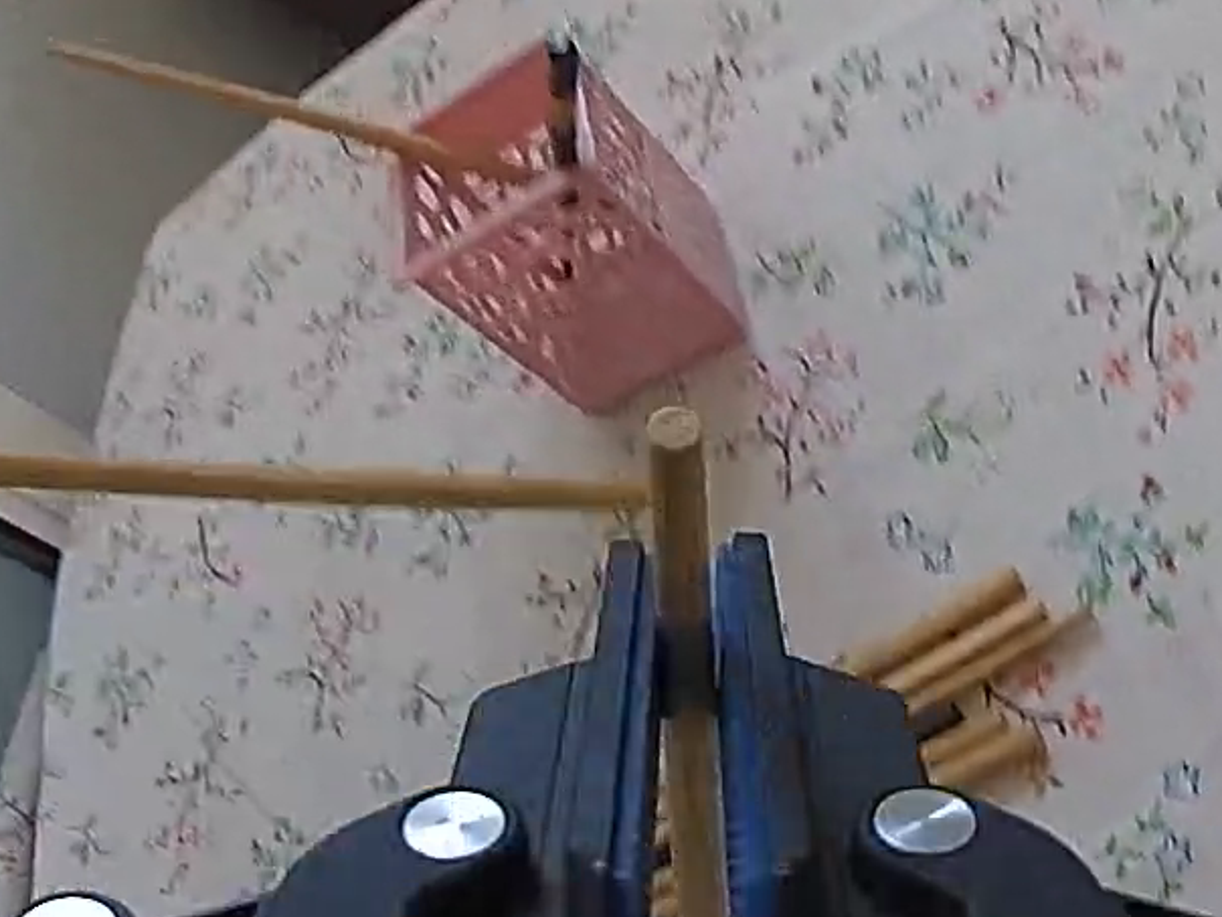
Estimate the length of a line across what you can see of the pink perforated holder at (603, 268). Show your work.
True size ≈ 12.1 cm
Opposite edges: (440, 108), (677, 368)
Size in pixels = √((677 - 440)² + (368 - 108)²) = 352 px
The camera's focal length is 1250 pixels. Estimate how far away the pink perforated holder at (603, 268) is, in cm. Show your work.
Distance from the camera = focal length · true size / size in pixels = 1250 · 12.1 / 352 = 43.0 cm
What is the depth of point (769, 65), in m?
0.496
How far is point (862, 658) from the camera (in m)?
0.334
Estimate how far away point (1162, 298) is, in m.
0.349
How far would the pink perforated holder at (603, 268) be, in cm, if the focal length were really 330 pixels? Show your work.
Distance from the camera = focal length · true size / size in pixels = 330 · 12.1 / 352 = 11.3 cm
